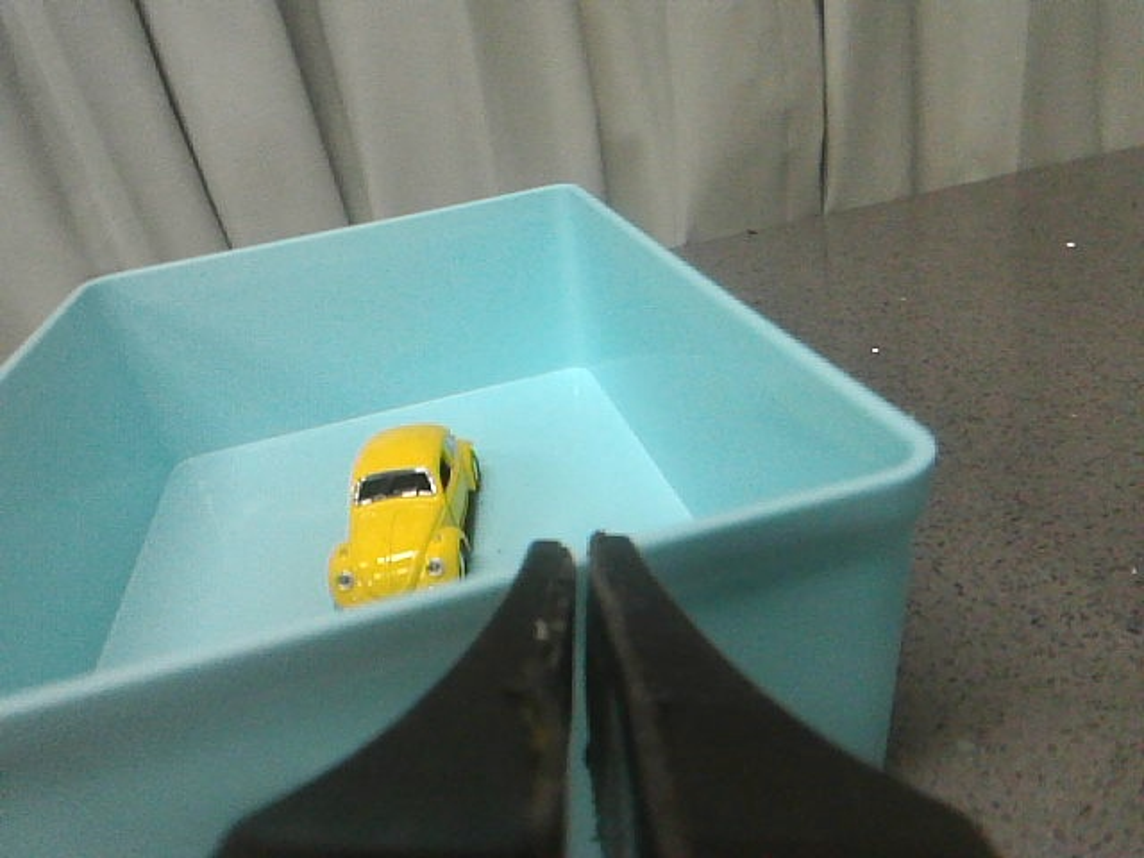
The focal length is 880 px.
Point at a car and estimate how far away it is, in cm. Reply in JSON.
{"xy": [415, 481], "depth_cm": 32.9}
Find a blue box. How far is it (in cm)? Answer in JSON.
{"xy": [188, 412], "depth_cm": 44.4}
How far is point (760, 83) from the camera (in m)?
0.622
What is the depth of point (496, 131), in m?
0.611
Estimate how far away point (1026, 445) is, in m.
0.357
